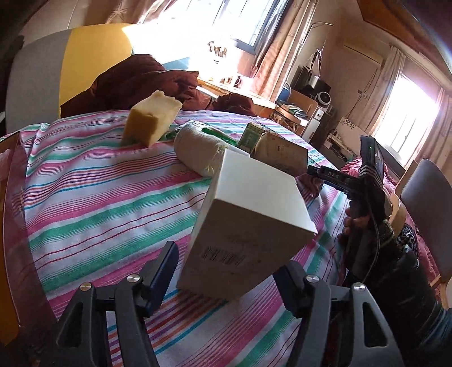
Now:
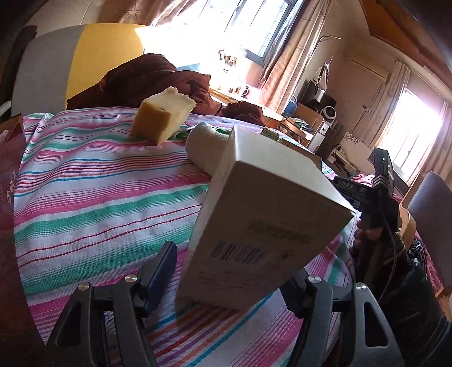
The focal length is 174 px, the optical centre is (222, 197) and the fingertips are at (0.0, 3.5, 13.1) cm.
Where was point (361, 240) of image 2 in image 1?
[350, 228]
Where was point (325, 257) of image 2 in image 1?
[308, 246]
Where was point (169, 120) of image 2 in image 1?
[157, 124]
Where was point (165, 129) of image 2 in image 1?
[155, 132]
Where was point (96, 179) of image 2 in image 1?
[95, 185]
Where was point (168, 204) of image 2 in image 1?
[159, 203]
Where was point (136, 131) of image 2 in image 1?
[127, 135]
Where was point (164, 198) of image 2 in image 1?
[155, 198]
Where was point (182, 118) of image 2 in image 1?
[170, 120]
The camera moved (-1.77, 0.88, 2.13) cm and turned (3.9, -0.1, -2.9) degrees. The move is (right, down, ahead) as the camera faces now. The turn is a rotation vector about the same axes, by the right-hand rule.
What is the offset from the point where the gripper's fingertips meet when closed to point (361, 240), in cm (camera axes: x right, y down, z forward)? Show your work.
Match in image 1: (350, 228)
Lens distortion: too large to triangulate
Depth ~ 19.8 cm
Right of the camera ~ 21.5 cm
Down from the camera ~ 6.7 cm
Offset = (right, down, depth) - fingertips = (21.5, 6.7, 19.8) - (0.0, 3.5, 13.1) = (21.5, 3.2, 6.7) cm
Would closing now pinch that exact spot? no
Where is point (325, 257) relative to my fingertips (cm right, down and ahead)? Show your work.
Match in image 1: (308, 246)
Lens distortion: too large to triangulate
Depth ~ 17.8 cm
Right of the camera ~ 12.7 cm
Down from the camera ~ 7.5 cm
Offset = (right, down, depth) - fingertips = (12.7, 7.5, 17.8) - (0.0, 3.5, 13.1) = (12.7, 4.0, 4.7) cm
Would closing now pinch that exact spot? no
